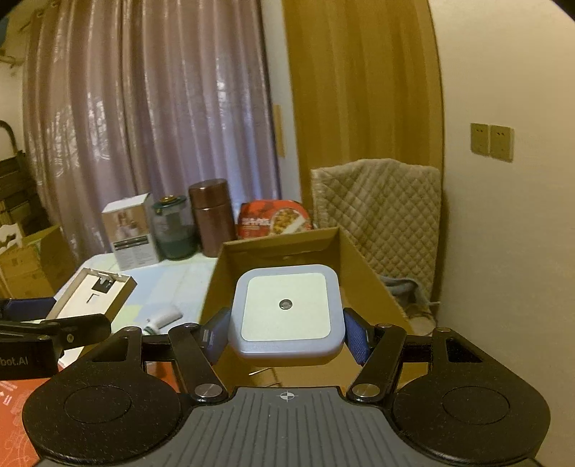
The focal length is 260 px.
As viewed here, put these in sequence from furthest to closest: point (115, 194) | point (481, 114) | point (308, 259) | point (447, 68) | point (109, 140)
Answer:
1. point (115, 194)
2. point (109, 140)
3. point (447, 68)
4. point (481, 114)
5. point (308, 259)

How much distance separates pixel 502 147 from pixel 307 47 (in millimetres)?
588

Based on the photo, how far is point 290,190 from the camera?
1027 millimetres

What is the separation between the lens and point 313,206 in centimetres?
74.7

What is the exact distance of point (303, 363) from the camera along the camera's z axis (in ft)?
0.397

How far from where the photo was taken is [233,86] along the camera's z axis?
128.8cm

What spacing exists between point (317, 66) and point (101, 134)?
142.4 cm

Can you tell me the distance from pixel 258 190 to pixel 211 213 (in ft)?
3.257

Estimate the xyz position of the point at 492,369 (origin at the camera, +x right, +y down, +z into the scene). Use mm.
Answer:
(58, 34, 54)

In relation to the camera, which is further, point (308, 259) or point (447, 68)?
point (447, 68)

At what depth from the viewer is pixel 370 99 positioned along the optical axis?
26.36 inches

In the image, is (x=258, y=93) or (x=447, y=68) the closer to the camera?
(x=447, y=68)

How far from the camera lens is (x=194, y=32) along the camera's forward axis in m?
1.112

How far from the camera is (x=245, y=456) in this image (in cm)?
3.8

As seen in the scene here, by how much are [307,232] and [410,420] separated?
16.77 inches

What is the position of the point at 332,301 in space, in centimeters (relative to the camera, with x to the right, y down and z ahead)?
(2.3, 2.7, 13.7)

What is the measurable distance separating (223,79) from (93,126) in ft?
2.915

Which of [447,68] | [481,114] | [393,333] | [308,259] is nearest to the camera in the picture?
[393,333]

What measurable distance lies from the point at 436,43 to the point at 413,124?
32.7 centimetres

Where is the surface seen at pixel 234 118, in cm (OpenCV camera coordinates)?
(-29.3, -73.4, 136.0)

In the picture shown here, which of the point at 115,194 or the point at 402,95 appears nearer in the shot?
the point at 402,95

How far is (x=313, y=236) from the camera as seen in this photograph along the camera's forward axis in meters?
0.470

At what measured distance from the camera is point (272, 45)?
3.074 feet
